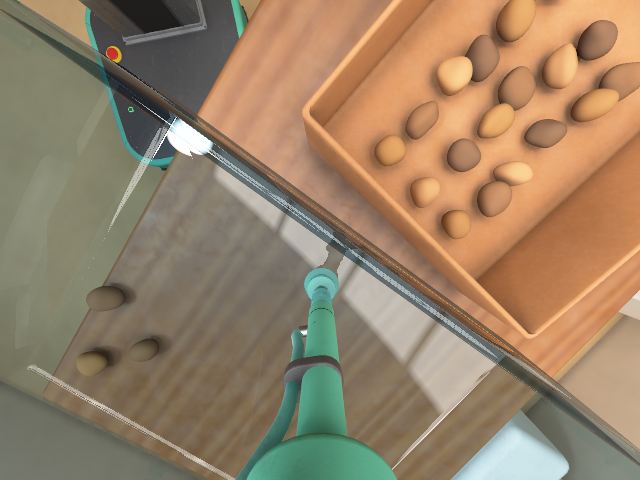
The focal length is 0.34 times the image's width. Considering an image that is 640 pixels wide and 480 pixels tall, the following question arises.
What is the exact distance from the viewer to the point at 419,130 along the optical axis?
38.1 cm

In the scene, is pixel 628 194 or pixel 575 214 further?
pixel 575 214

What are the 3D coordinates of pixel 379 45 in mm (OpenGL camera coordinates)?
(76, 248, -306)

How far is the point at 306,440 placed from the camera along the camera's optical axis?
0.201 ft

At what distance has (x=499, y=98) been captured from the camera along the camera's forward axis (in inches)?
15.41

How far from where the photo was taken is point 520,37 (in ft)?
1.200

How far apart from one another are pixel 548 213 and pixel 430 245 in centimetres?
31.6

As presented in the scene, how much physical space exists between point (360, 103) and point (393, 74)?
6.9cm

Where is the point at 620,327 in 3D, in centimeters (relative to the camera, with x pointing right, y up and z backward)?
(157.5, -45.9, -125.6)

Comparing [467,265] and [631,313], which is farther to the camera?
[631,313]

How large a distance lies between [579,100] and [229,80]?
57.2 centimetres

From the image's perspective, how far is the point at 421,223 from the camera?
0.443m

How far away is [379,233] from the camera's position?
0.453 meters

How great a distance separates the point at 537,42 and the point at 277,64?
1.387ft

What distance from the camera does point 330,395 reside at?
92 mm

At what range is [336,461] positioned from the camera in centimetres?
5.6

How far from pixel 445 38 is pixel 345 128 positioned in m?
0.208

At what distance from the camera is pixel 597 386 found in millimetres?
1205

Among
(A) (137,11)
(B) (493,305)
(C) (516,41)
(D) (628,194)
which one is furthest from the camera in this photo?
(A) (137,11)

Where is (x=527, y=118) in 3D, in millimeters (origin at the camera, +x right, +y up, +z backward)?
(355, 208, -410)

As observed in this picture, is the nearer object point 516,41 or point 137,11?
point 516,41

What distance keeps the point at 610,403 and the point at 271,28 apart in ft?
6.504

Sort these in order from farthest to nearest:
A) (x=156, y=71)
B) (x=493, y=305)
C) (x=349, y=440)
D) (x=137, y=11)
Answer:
(x=156, y=71), (x=137, y=11), (x=493, y=305), (x=349, y=440)
